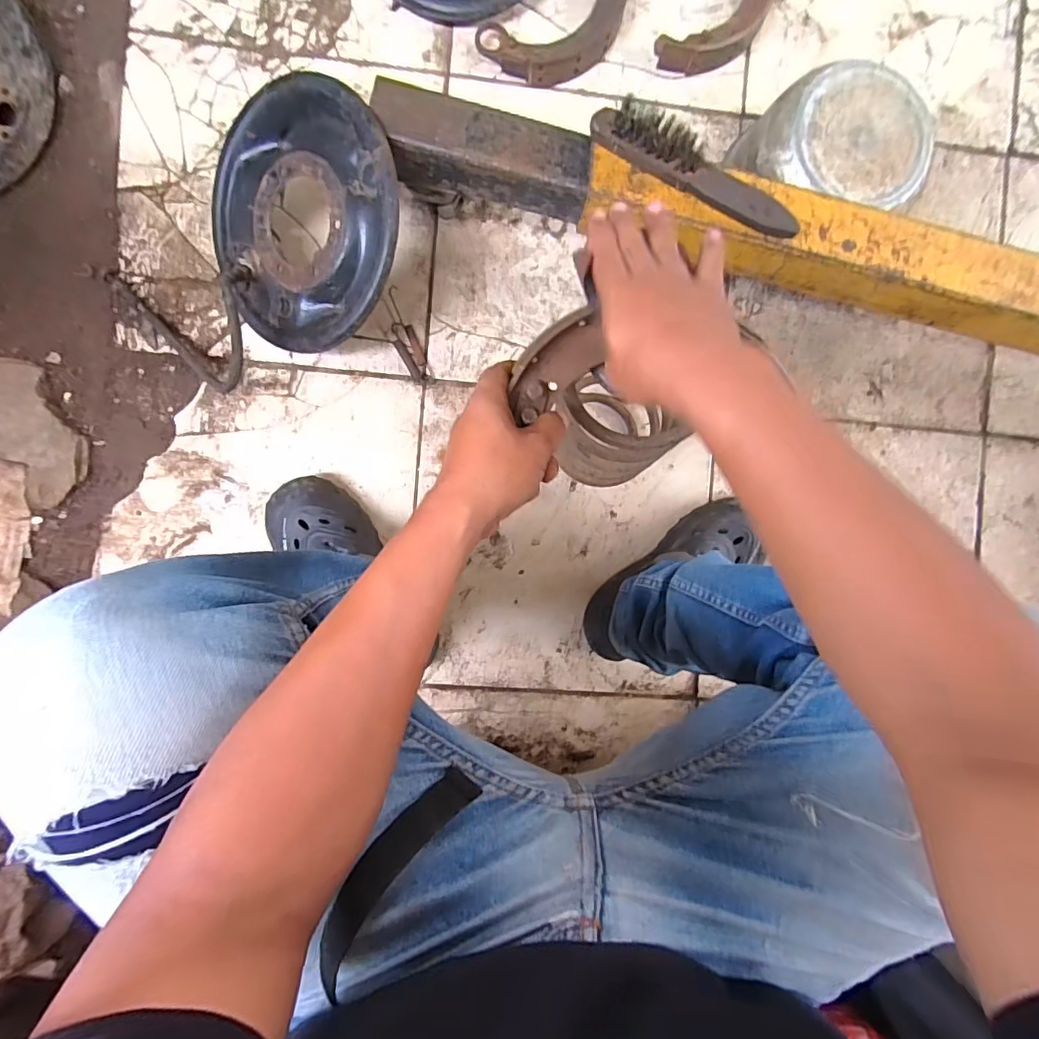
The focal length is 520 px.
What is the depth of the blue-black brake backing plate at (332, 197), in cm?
58.2
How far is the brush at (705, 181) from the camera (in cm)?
51.9
